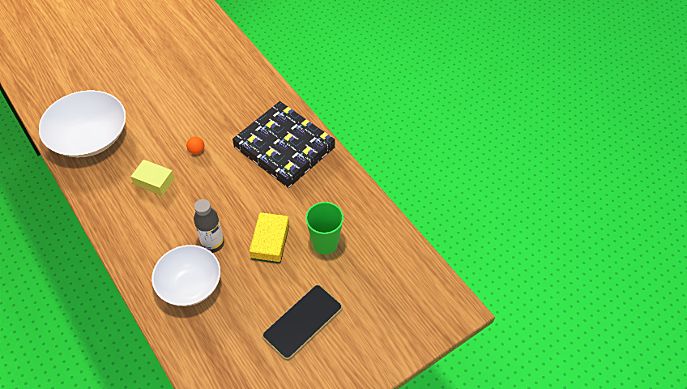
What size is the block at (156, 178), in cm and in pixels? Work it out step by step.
Actual size ≈ 8.1 cm
Edge pixels: (136, 170), (170, 184)
Size in the image = √((170 - 136)² + (184 - 170)²) = 37 px
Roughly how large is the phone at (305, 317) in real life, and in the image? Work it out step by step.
Actual size ≈ 15.2 cm
Edge pixels: (273, 348), (330, 295)
Size in the image = √((330 - 273)² + (348 - 295)²) = 78 px
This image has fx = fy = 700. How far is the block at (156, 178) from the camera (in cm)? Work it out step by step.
Depth = focal length × actual size / size in the image = 700 × 8.1 / 37 = 153.2 cm
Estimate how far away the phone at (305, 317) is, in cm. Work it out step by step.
Depth = focal length × actual size / size in the image = 700 × 15.2 / 78 = 136.4 cm
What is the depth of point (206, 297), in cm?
133.8
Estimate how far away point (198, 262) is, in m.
1.414
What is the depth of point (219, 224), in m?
1.394
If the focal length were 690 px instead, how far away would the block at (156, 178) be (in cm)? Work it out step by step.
Depth = focal length × actual size / size in the image = 690 × 8.1 / 37 = 151.1 cm
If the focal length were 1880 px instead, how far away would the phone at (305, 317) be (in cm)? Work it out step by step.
Depth = focal length × actual size / size in the image = 1880 × 15.2 / 78 = 366.4 cm
